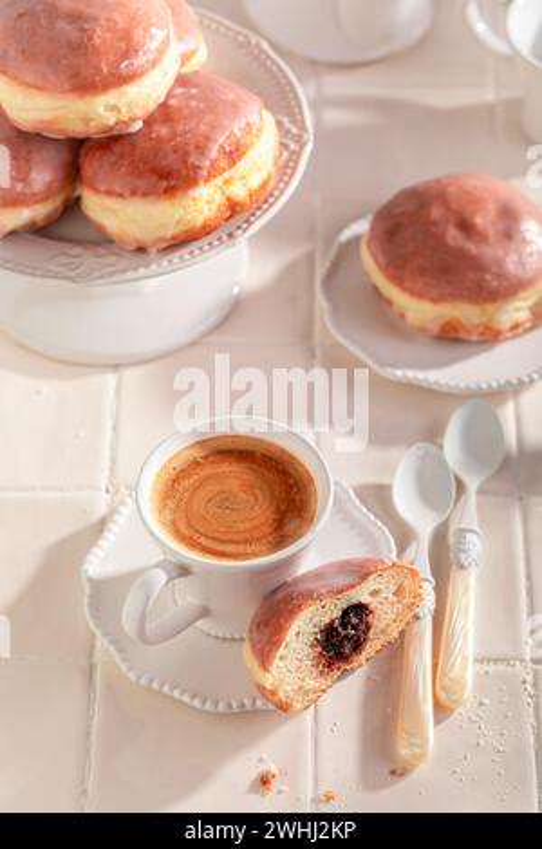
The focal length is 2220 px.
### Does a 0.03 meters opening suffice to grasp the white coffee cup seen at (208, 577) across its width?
Nope.

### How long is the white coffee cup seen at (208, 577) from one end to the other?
0.092 meters.

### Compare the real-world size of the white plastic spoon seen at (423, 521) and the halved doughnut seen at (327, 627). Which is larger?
The white plastic spoon.

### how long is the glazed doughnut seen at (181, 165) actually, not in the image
0.084 meters.

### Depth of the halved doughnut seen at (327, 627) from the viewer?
0.806 meters.

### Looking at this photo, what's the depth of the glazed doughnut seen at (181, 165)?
0.894 meters.

